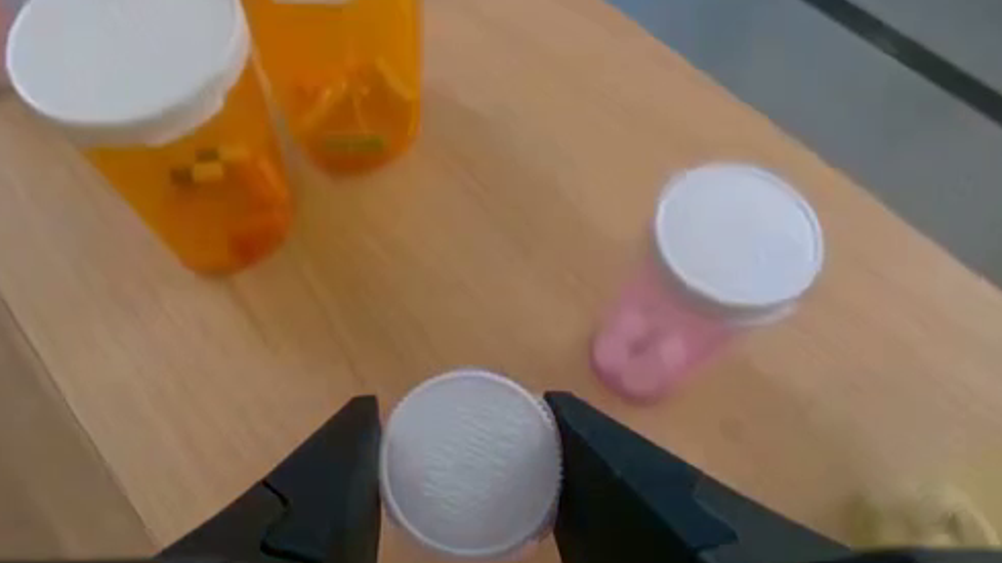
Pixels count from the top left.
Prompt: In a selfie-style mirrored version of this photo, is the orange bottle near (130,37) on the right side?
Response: Yes

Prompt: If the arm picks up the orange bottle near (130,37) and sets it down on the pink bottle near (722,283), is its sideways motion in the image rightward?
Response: Yes

